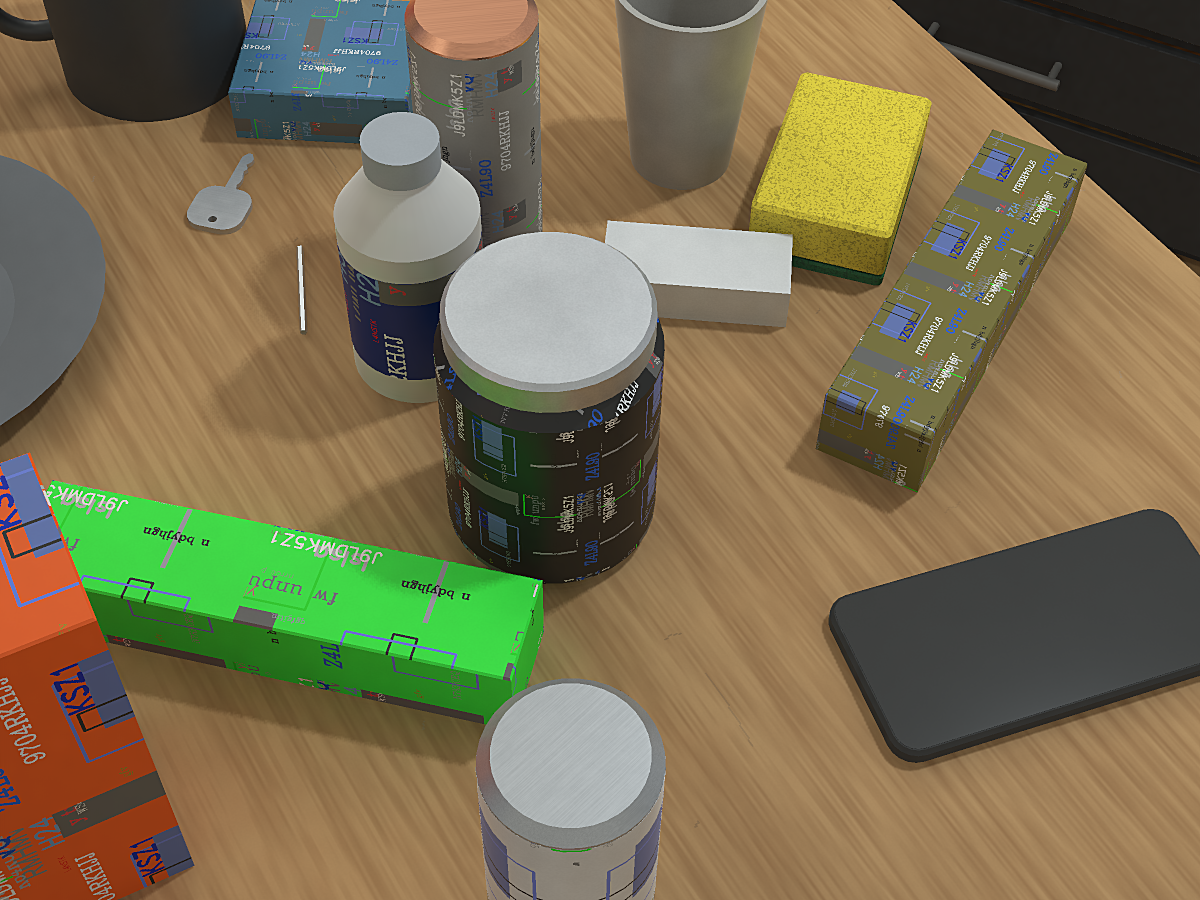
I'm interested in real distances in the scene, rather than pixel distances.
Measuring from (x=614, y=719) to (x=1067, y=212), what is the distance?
403 mm

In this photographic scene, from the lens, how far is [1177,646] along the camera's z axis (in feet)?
2.141

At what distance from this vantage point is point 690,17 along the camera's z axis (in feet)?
2.620

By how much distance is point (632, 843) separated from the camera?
18.88 inches

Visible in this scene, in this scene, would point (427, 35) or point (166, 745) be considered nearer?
point (166, 745)

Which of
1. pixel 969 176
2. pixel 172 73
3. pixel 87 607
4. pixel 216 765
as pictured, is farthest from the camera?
pixel 172 73

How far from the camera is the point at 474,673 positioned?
610mm

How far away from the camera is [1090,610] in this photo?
0.662 meters

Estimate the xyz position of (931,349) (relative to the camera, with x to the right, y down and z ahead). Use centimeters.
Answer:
(13.5, -4.1, 70.6)

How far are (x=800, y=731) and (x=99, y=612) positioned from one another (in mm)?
262

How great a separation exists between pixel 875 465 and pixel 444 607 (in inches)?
7.61

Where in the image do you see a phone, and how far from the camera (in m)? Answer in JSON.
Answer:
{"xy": [1024, 634], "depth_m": 0.655}

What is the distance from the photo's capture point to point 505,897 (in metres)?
0.512

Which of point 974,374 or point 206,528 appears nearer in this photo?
point 206,528

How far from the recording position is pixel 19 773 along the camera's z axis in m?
0.513

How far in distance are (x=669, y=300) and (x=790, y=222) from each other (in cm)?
6.4

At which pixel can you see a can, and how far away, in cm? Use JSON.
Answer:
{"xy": [483, 101], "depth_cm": 68.8}

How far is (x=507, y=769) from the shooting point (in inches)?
18.80

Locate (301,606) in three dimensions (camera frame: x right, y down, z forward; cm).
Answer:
(-10.8, 5.6, 62.5)
